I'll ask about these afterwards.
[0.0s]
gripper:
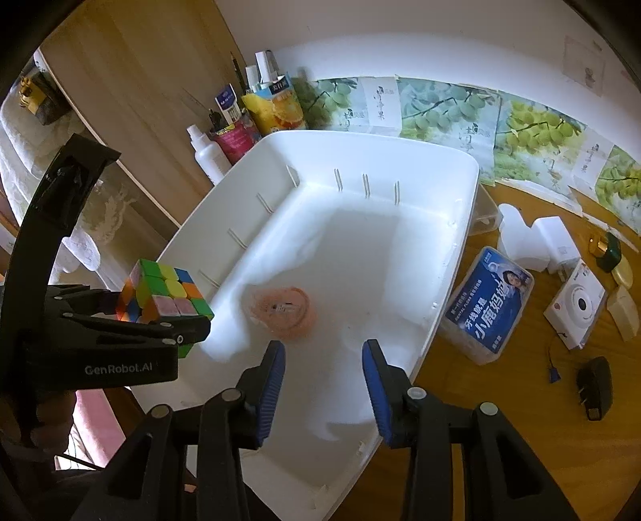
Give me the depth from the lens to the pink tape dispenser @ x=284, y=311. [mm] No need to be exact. approximately 221 mm
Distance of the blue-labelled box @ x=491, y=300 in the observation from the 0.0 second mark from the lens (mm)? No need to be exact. approximately 158 mm
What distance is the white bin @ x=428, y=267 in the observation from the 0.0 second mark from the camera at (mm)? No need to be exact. approximately 219 mm
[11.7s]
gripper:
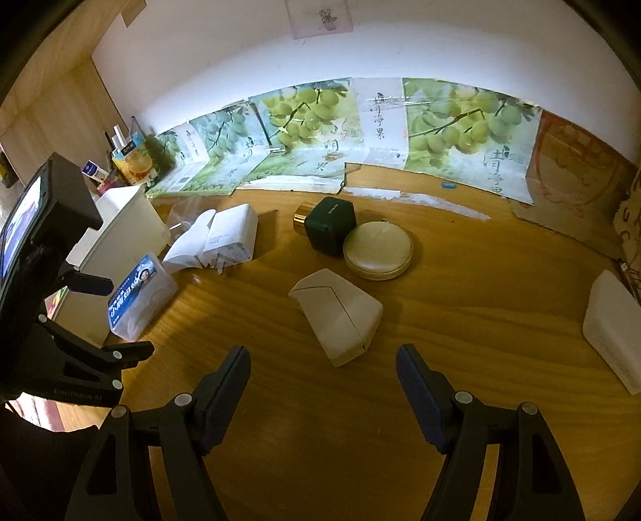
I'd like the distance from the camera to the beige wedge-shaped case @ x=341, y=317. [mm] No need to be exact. approximately 146 mm
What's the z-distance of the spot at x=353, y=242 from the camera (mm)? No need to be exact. approximately 185 mm
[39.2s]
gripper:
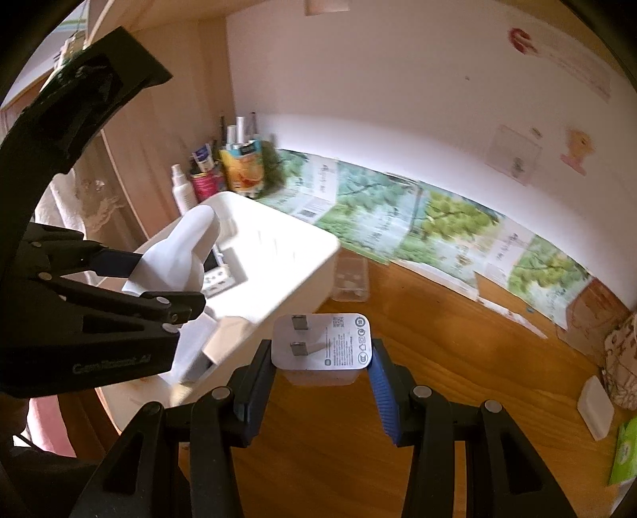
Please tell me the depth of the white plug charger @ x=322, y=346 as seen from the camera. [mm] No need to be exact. approximately 106 mm
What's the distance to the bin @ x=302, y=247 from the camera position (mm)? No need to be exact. approximately 326 mm
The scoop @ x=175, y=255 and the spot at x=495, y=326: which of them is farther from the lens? the spot at x=495, y=326
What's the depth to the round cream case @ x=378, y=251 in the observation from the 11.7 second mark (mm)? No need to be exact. approximately 176 mm
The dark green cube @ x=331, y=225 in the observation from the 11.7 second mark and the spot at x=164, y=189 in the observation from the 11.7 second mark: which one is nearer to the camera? the dark green cube @ x=331, y=225 in the observation from the 11.7 second mark
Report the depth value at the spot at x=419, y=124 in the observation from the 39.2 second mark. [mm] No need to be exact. approximately 286 mm
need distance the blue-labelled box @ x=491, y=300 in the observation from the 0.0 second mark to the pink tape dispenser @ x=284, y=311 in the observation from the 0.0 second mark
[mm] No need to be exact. approximately 176 mm
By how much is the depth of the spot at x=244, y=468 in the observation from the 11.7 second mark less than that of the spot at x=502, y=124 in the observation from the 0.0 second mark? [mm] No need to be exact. 110 mm
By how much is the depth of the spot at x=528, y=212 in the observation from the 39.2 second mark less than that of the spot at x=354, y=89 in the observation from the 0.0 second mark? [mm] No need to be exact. 45 mm
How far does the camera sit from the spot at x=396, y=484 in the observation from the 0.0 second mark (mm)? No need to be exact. approximately 141 mm
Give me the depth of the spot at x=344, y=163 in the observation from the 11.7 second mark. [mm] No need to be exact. approximately 278 mm
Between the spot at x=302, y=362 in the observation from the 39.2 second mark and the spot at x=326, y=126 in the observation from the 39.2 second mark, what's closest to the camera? the spot at x=302, y=362 in the observation from the 39.2 second mark
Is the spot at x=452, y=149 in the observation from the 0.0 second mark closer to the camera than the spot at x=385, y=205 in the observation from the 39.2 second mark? yep
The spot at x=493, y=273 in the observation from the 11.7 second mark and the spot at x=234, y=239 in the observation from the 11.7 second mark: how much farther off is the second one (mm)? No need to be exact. approximately 42 mm
